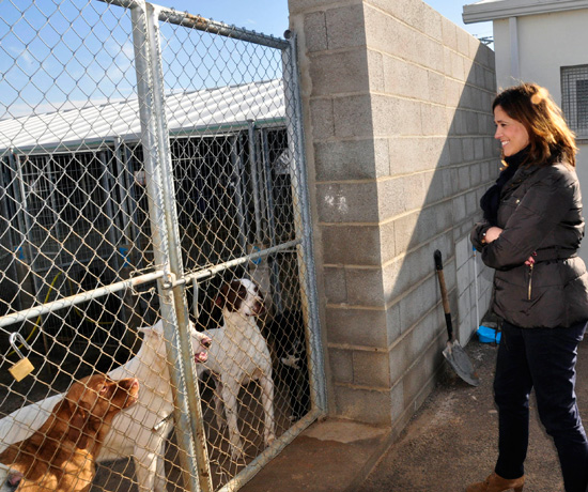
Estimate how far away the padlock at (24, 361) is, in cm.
198.8
